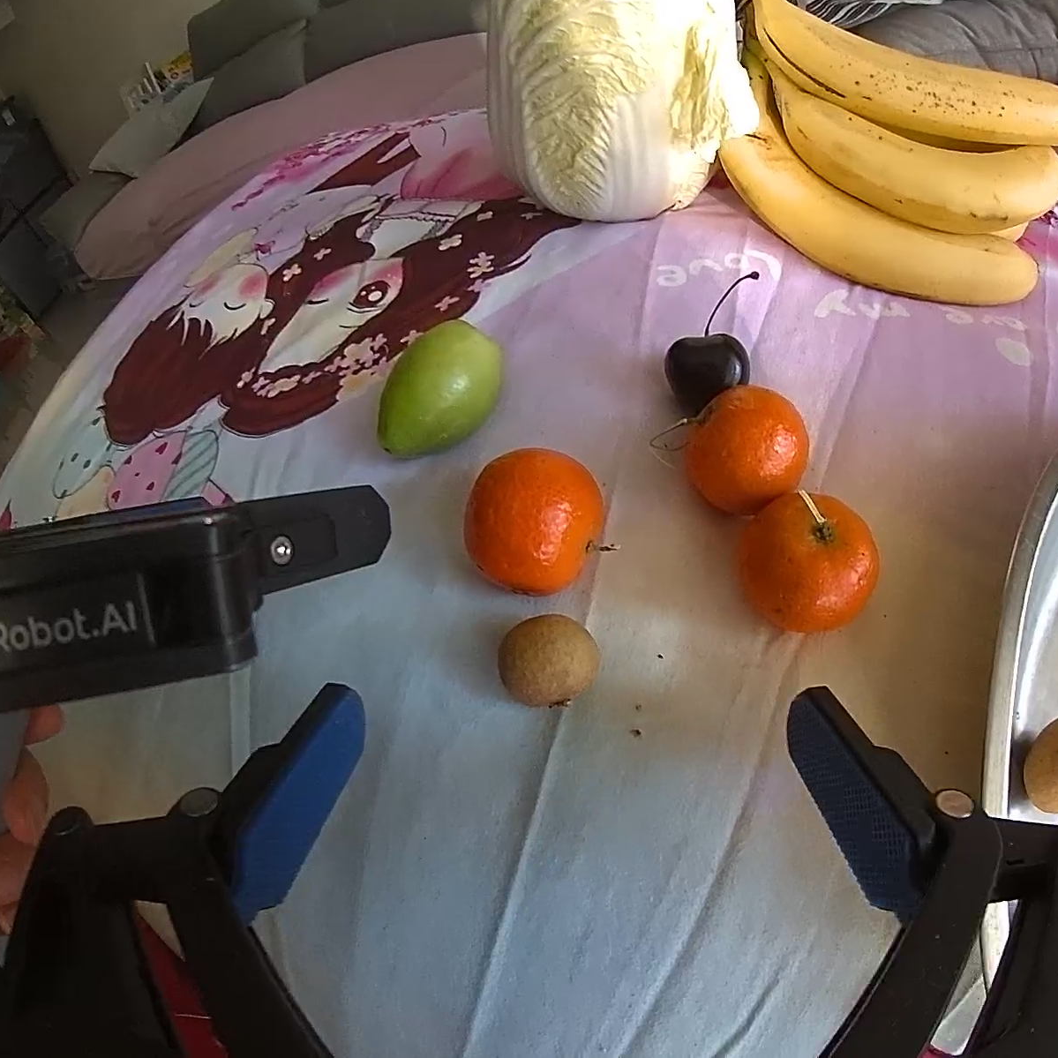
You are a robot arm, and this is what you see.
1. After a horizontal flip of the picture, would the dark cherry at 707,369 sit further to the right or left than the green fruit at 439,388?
Left.
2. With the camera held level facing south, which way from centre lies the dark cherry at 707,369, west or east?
West.
